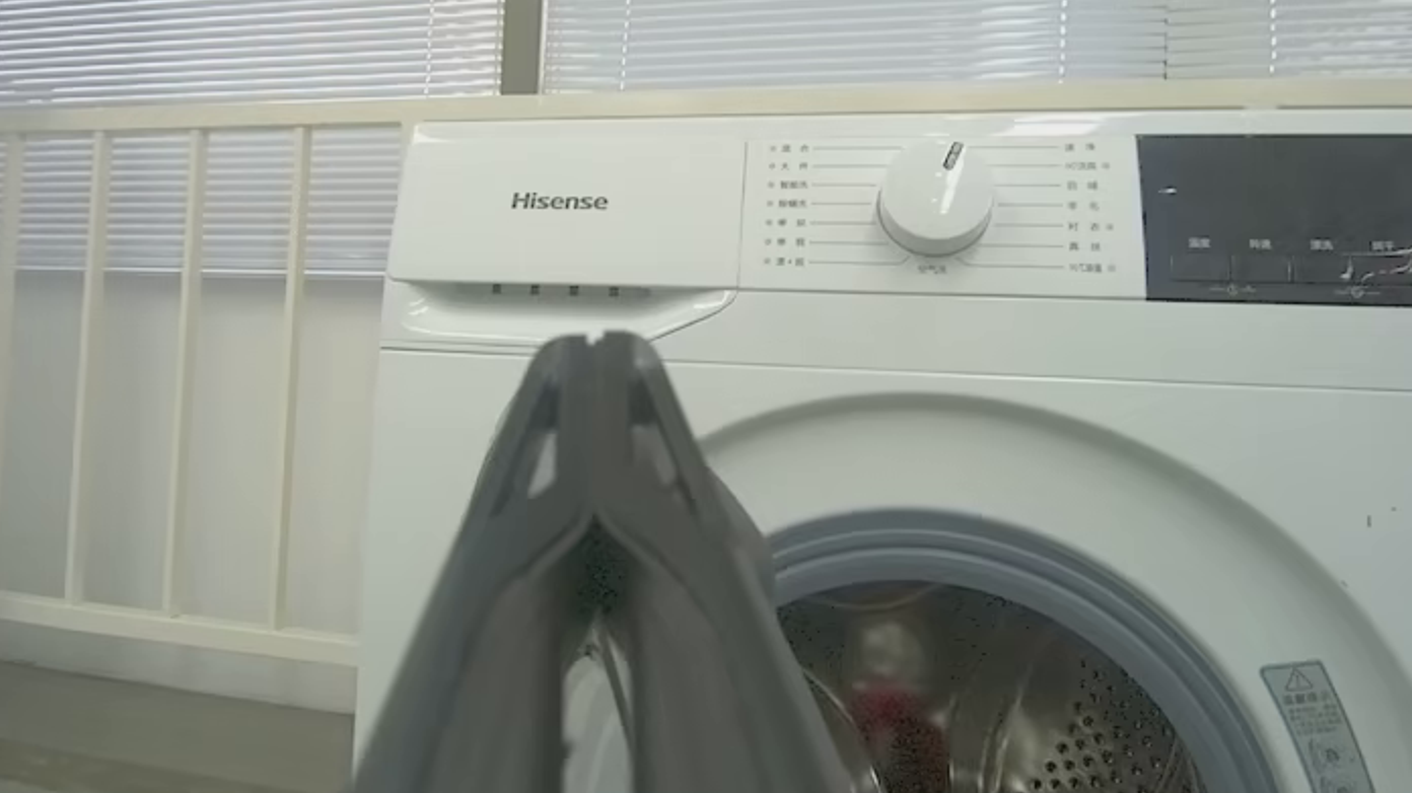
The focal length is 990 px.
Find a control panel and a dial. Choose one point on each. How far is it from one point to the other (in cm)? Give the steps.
Control panel: at (1321, 222), depth ≈ 45.0 cm
Dial: at (936, 195), depth ≈ 48.3 cm
Offset across the image ≈ 17.0 cm
Depth offset = 48.3 - 45.0 = 3.3 cm
Total distance = √(offset across the image² + depth offset²) = √(17.0² + 3.3²) = 17.3 cm
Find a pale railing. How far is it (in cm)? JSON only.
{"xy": [86, 368], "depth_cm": 154.0}
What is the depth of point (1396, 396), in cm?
43.4
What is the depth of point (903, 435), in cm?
49.8
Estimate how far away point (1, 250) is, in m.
1.58
